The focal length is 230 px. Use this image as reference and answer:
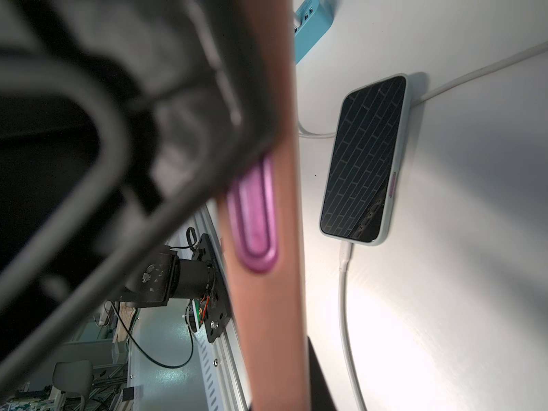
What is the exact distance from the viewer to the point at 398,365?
6.49 inches

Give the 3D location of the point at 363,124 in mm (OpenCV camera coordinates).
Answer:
(92, -76, 231)

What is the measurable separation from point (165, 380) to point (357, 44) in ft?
2.13

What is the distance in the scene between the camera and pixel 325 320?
0.736 feet

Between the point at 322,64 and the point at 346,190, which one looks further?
the point at 322,64

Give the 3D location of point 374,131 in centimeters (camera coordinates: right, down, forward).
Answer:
(9.8, -6.6, 22.0)

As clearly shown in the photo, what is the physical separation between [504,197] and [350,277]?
0.13 meters

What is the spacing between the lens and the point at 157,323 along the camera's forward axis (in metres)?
0.60

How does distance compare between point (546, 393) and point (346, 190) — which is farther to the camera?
point (346, 190)

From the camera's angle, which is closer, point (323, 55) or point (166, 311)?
point (323, 55)

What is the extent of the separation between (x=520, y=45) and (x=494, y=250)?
0.14 m

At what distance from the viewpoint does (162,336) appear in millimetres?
550

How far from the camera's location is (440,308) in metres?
0.15

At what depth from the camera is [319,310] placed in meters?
0.23

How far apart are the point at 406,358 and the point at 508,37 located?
23.4 cm

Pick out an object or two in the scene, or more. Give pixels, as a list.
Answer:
- white cable (344, 302)

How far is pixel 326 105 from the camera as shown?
30.3 cm

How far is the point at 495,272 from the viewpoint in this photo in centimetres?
13.7
